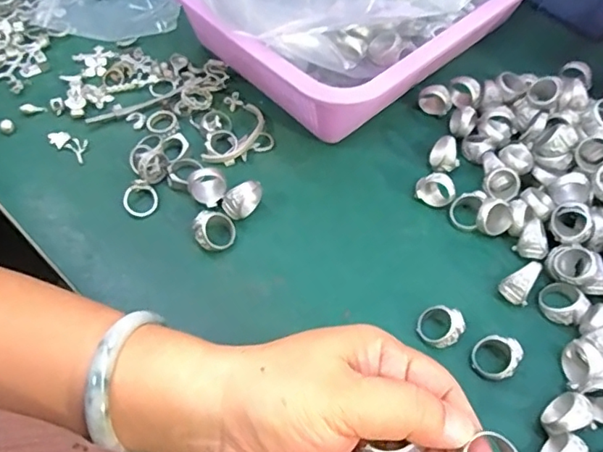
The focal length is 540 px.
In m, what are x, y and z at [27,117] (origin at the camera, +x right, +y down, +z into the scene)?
(-0.207, -0.082, 0.407)

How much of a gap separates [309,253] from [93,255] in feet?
0.465

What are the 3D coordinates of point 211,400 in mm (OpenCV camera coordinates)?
(-36, 70, 214)

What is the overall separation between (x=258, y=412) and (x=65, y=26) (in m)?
0.395

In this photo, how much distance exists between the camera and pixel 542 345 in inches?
13.16

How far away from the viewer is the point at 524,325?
1.118ft

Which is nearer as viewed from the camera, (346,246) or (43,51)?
(346,246)

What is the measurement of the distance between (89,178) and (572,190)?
33.8 cm

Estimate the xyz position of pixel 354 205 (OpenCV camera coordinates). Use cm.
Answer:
(3.8, -1.5, 38.8)

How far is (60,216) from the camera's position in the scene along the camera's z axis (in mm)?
367

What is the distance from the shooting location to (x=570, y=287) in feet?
1.135

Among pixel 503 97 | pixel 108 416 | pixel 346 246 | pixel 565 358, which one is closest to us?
pixel 108 416

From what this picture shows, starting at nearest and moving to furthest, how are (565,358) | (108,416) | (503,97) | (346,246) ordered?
(108,416)
(565,358)
(346,246)
(503,97)

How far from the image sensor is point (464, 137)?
0.416 meters

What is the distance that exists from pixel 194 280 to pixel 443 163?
19.5 cm

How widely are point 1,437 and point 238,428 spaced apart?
0.083 meters

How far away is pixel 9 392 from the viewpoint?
23.5 centimetres

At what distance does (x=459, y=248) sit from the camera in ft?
1.209

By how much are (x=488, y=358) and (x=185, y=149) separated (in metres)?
0.249

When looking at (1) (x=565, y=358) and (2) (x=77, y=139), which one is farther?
(2) (x=77, y=139)

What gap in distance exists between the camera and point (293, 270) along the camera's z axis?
359 mm

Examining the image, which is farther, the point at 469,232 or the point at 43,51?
the point at 43,51

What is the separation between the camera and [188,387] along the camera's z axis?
0.219 meters
